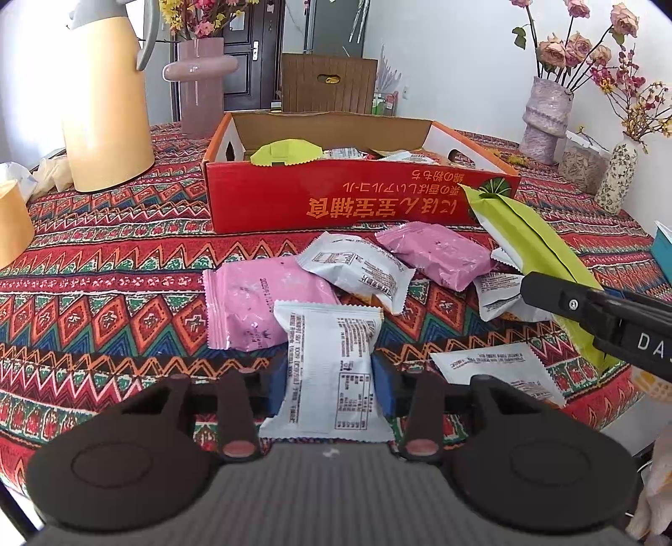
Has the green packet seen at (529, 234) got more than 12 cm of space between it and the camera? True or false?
True
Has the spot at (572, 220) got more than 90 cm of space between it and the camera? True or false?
False
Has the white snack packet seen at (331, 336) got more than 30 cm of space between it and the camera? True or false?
False
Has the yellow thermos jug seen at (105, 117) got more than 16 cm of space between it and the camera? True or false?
True
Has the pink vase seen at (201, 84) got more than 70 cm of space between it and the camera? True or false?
False
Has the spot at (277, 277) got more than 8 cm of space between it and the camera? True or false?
True
